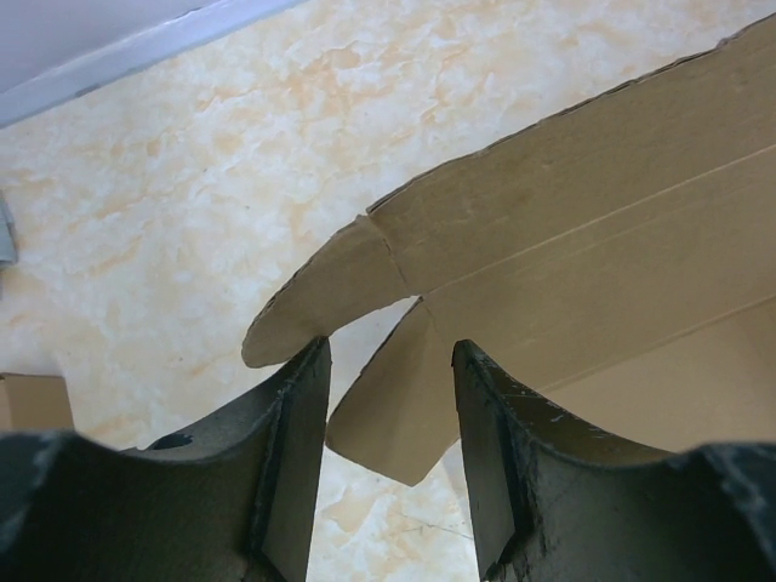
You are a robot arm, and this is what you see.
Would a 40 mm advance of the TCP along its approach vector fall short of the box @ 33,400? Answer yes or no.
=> Yes
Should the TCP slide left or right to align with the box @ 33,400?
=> To line up with the box @ 33,400, the gripper must shift left.
